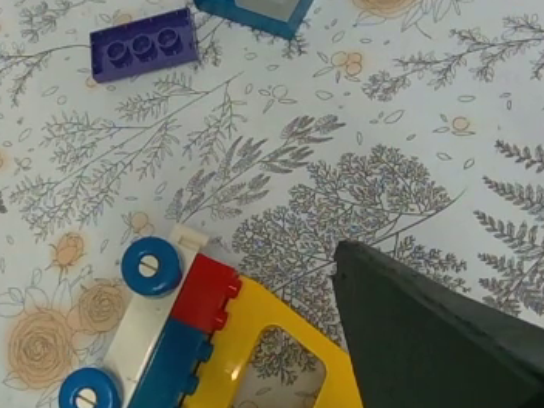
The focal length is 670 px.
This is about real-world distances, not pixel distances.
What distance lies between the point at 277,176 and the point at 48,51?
0.173 m

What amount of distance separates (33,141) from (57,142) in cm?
1.7

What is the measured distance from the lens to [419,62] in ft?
1.220

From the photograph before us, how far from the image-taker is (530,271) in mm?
335

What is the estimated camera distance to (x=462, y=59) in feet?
1.209

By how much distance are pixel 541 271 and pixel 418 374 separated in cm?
24.4

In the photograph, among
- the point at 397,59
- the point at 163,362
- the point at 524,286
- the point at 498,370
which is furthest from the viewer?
the point at 397,59

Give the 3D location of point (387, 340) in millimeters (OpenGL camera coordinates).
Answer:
(19, -24, -125)

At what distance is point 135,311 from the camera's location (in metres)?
0.305

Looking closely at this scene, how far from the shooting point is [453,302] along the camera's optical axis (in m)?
0.113

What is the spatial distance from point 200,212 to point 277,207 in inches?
1.65

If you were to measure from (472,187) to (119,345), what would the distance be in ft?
0.613

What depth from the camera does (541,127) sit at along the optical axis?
35.3 cm

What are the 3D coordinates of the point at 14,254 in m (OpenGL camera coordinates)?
(-0.151, -0.030, -0.374)

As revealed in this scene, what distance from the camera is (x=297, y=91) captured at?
1.236ft

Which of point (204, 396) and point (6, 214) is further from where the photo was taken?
point (6, 214)

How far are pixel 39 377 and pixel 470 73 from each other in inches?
11.00

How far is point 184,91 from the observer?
0.387 m

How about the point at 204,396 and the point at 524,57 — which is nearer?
the point at 204,396

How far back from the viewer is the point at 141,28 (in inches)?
15.52

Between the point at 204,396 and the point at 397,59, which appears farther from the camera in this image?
the point at 397,59

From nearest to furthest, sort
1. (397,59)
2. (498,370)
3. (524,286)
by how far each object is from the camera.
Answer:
(498,370) < (524,286) < (397,59)

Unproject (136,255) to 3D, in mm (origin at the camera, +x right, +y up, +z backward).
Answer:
(-62, -23, -299)
